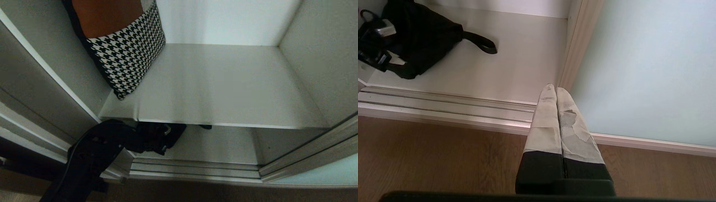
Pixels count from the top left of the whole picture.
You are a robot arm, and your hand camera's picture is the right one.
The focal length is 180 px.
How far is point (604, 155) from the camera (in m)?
0.684
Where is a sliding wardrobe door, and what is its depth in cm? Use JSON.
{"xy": [652, 70], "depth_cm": 28.8}
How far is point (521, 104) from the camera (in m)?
0.682
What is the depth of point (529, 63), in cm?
75.0
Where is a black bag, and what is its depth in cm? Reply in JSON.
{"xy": [419, 36], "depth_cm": 67.9}
